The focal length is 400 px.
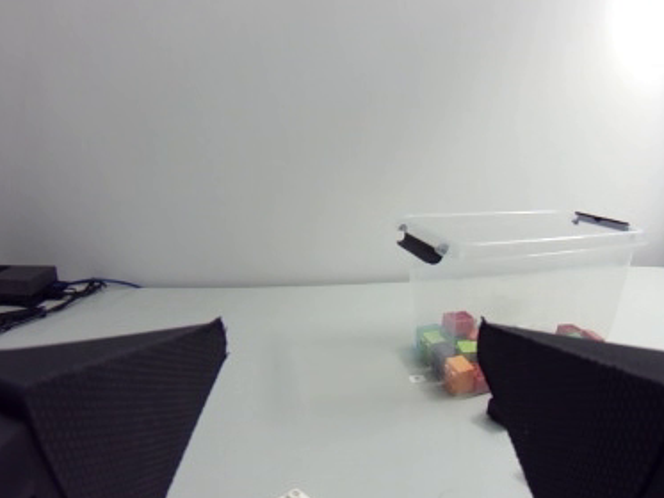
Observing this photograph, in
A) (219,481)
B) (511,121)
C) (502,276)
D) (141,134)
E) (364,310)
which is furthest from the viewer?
(511,121)

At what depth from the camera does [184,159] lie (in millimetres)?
745

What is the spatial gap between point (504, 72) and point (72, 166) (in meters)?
0.952

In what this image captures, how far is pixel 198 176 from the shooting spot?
0.755 metres

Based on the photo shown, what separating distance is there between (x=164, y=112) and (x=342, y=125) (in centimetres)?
35.6

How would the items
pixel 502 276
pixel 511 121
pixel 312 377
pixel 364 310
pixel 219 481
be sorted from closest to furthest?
pixel 219 481 < pixel 502 276 < pixel 312 377 < pixel 364 310 < pixel 511 121

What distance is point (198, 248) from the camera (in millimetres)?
789

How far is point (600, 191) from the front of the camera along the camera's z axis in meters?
0.830

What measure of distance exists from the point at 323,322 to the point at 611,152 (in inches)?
31.93

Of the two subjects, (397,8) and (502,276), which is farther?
(397,8)

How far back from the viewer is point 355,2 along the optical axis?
27.30 inches

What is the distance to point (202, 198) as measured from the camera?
0.766 metres

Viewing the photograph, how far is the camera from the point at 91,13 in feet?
2.122

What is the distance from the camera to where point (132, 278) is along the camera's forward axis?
792 millimetres

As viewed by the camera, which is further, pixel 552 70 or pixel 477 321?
pixel 552 70

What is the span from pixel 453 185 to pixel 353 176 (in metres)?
0.209

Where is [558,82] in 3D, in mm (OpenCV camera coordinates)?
(514, -376, 760)

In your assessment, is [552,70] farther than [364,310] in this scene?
Yes

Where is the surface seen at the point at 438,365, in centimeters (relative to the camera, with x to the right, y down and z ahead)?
(12.4, 13.8, 45.0)

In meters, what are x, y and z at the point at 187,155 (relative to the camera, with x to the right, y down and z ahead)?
(-0.285, -0.181, 0.743)

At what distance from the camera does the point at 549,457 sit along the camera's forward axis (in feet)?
0.227

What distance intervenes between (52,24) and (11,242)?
0.518 meters

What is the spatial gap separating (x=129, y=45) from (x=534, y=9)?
89.2 cm
